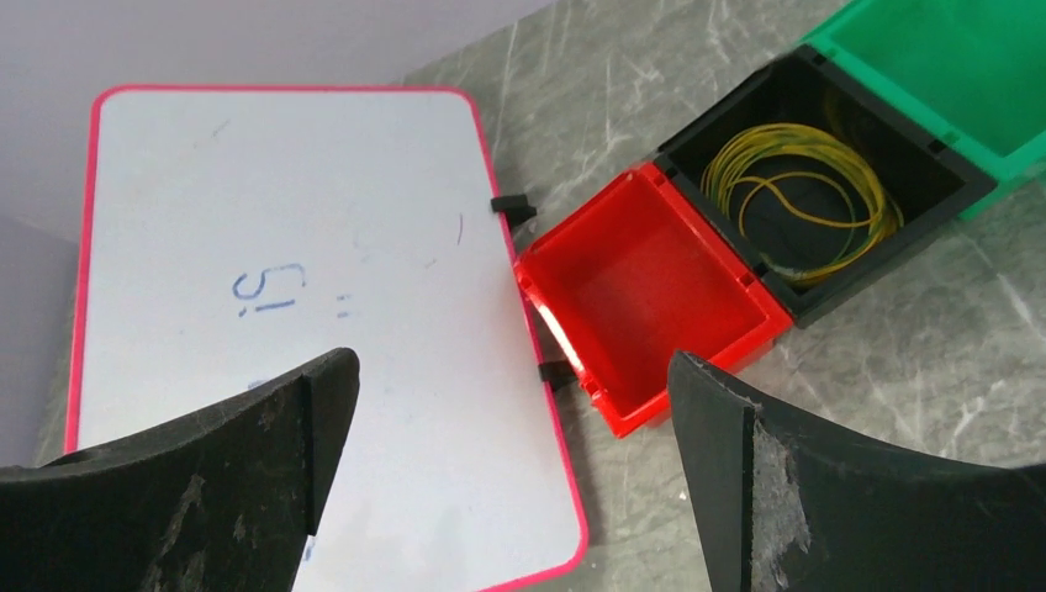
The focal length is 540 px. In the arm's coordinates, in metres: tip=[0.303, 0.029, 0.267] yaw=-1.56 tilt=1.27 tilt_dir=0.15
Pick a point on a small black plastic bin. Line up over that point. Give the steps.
Small black plastic bin: pixel (797, 91)
Where the gripper would land: (682, 444)
Gap right in the picture ≈ 0.109 m
Gap up in the picture ≈ 0.227 m
Picture right, in the arm's axes = (cos(yaw), sin(yaw)) = (cos(-1.56), sin(-1.56)) = (0.011, -1.000)
Picture up, in the arm's axes = (-sin(yaw), cos(yaw)) = (1.000, 0.011)
Move = gap right * picture right + gap up * picture up = 0.109 * (0.011, -1.000) + 0.227 * (1.000, 0.011) = (0.228, -0.107) m
Goal = tip + move = (0.303, 0.029) + (0.228, -0.107) = (0.531, -0.078) m
Distance to move = sqrt(0.228^2 + (-0.107)^2) = 0.252 m
Lined up before moving (within 0.02 m)? 0.252 >= 0.02, so no
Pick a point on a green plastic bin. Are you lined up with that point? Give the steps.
Green plastic bin: pixel (946, 56)
Where the gripper would land: (682, 444)
Gap right in the picture ≈ 0.211 m
Gap up in the picture ≈ 0.254 m
Picture right, in the arm's axes = (cos(yaw), sin(yaw)) = (cos(-1.56), sin(-1.56)) = (0.011, -1.000)
Picture up, in the arm's axes = (-sin(yaw), cos(yaw)) = (1.000, 0.011)
Move = gap right * picture right + gap up * picture up = 0.211 * (0.011, -1.000) + 0.254 * (1.000, 0.011) = (0.256, -0.208) m
Goal = tip + move = (0.303, 0.029) + (0.256, -0.208) = (0.559, -0.179) m
Distance to move = sqrt(0.256^2 + (-0.208)^2) = 0.330 m
Lined up (within 0.02 m)? 0.330 >= 0.02, so no
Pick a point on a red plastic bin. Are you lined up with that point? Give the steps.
Red plastic bin: pixel (640, 289)
Where the gripper would land: (682, 444)
Gap right in the picture ≈ -0.021 m
Gap up in the picture ≈ 0.117 m
Picture right, in the arm's axes = (cos(yaw), sin(yaw)) = (cos(-1.56), sin(-1.56)) = (0.011, -1.000)
Picture up, in the arm's axes = (-sin(yaw), cos(yaw)) = (1.000, 0.011)
Move = gap right * picture right + gap up * picture up = -0.021 * (0.011, -1.000) + 0.117 * (1.000, 0.011) = (0.117, 0.022) m
Goal = tip + move = (0.303, 0.029) + (0.117, 0.022) = (0.420, 0.051) m
Distance to move = sqrt(0.117^2 + 0.022^2) = 0.119 m
Lined up (within 0.02 m)? 0.119 >= 0.02, so no
